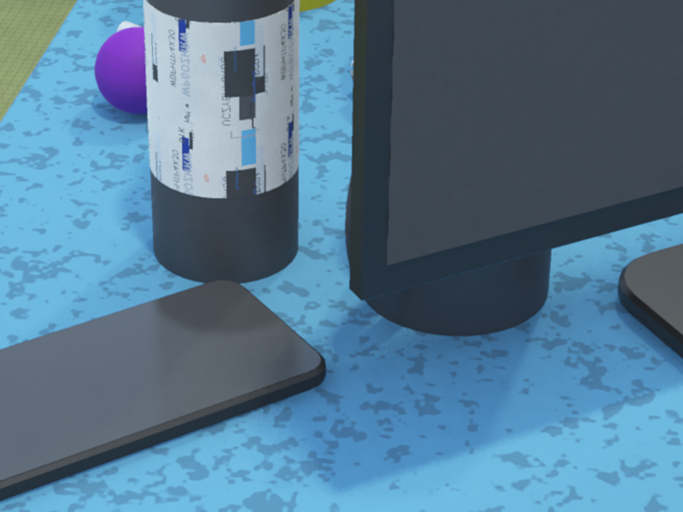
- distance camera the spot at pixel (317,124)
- 0.960 m
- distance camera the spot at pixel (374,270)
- 0.664 m
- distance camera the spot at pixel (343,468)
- 0.737 m
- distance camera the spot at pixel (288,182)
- 0.833 m
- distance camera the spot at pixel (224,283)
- 0.825 m
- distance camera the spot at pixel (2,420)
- 0.745 m
